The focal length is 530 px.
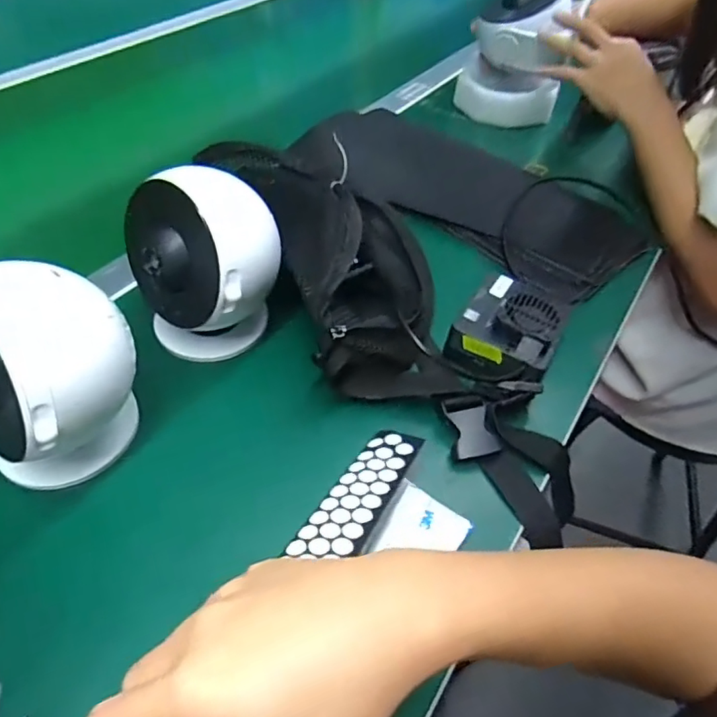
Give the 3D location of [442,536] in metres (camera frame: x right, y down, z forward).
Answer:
(0.048, 0.103, 0.308)

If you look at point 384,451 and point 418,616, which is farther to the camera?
point 384,451

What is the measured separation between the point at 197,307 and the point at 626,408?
569mm

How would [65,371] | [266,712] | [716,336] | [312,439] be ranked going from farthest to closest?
1. [716,336]
2. [312,439]
3. [65,371]
4. [266,712]

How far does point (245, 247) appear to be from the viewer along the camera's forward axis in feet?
1.095

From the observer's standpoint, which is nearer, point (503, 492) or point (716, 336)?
point (503, 492)

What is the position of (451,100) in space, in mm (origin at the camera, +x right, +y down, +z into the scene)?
(121, -336, 683)

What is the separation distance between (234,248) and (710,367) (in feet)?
1.855

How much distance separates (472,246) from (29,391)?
1.224ft

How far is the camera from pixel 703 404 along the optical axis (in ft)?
2.194

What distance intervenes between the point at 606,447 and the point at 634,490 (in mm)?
112

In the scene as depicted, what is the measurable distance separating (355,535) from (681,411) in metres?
0.584

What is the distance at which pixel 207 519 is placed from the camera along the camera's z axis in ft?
1.145

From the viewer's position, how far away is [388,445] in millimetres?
317

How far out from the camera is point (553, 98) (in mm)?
663

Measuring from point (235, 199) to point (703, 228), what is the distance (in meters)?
0.404

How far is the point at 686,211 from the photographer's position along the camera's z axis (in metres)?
0.479

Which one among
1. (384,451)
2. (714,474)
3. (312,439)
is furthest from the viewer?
(714,474)

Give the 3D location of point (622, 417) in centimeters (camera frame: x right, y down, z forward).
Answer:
(34.8, 7.8, 70.2)

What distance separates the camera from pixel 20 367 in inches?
9.70

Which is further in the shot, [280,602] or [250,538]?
[250,538]

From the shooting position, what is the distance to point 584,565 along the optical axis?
22.7 centimetres

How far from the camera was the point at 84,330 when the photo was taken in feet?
0.891
